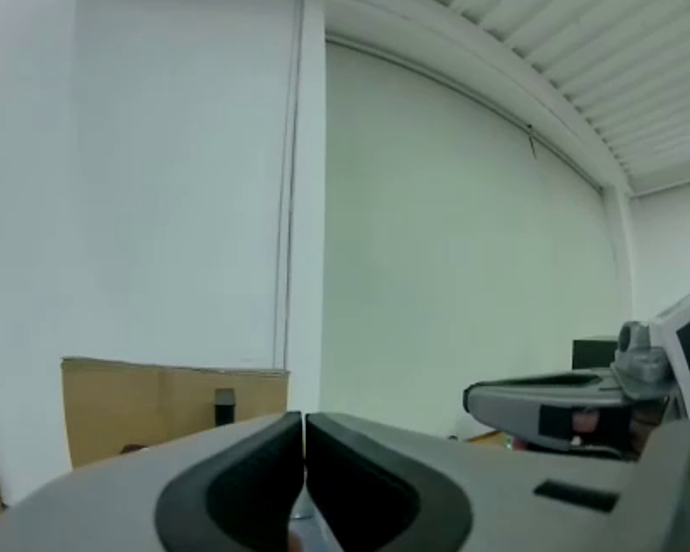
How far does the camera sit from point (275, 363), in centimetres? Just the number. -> 65
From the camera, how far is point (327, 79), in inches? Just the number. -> 44
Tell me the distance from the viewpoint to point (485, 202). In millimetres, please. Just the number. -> 1409
